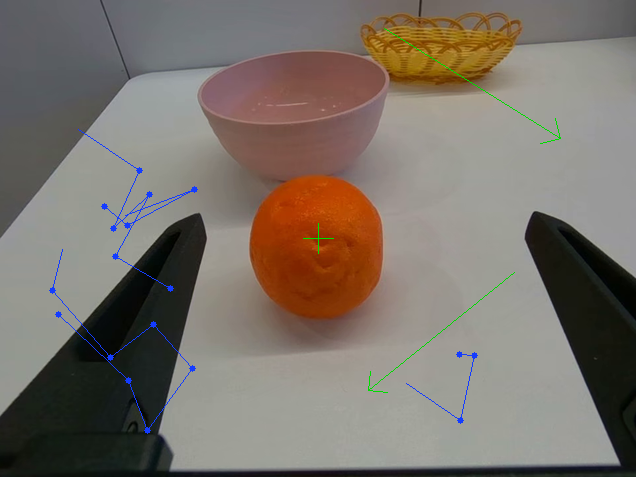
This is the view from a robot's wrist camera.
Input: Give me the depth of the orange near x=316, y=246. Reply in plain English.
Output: As far as I can tell, the orange near x=316, y=246 is 209 millimeters from the camera.
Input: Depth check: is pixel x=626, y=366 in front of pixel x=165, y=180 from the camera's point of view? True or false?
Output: true
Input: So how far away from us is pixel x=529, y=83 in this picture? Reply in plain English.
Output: Pixel x=529, y=83 sits 482 millimeters from the camera.
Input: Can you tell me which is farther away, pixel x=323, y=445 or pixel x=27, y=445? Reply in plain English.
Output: Given pixel x=323, y=445 and pixel x=27, y=445, the farther one from the lens is pixel x=323, y=445.
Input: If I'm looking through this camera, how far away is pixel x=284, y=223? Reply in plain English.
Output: Pixel x=284, y=223 has a depth from the camera of 214 millimeters.
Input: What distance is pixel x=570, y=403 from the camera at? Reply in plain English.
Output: The distance from the camera to pixel x=570, y=403 comes out to 197 millimeters.
